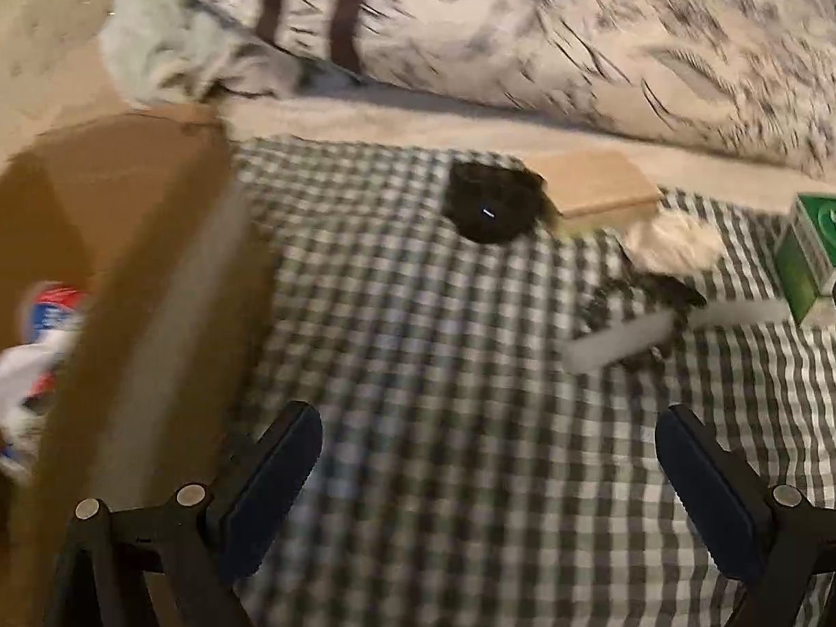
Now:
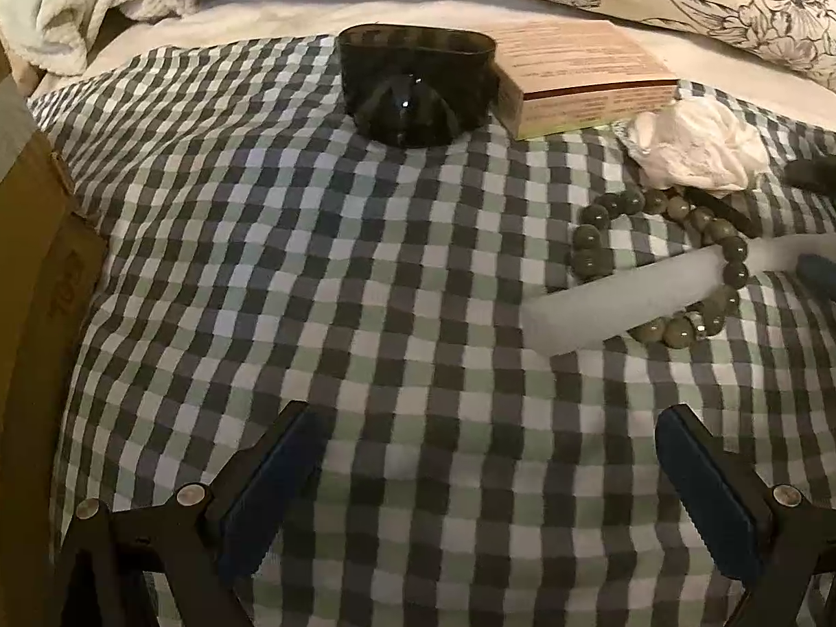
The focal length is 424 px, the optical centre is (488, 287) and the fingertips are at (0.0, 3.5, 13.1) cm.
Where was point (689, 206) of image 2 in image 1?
[658, 284]
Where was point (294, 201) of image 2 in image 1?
[419, 272]
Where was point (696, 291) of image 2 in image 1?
[658, 336]
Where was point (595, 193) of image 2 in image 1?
[601, 276]
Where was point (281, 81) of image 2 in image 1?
[395, 184]
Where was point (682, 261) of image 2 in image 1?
[653, 317]
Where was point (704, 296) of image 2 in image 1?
[663, 340]
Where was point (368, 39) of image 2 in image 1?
[467, 173]
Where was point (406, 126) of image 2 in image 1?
[485, 229]
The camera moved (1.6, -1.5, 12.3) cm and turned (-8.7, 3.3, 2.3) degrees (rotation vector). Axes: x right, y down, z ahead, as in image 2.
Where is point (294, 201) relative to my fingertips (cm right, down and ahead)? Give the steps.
Match in image 1: (419, 272)
Lens distortion: too large to triangulate
Depth by eye ≈ 16.2 cm
Right of the camera ≈ -8.1 cm
Down from the camera ≈ -3.6 cm
Offset = (right, down, depth) - fingertips = (-8.1, -3.6, 16.2) - (0.0, 3.5, 13.1) = (-8.1, -7.1, 3.1) cm
Between the fingers? no
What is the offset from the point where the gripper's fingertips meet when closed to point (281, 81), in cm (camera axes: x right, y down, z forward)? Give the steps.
Match in image 1: (395, 184)
Lens distortion: too large to triangulate
Depth by eye ≈ 20.8 cm
Right of the camera ≈ -12.3 cm
Down from the camera ≈ -12.2 cm
Offset = (right, down, depth) - fingertips = (-12.3, -12.2, 20.8) - (0.0, 3.5, 13.1) = (-12.3, -15.7, 7.7) cm
Between the fingers? no
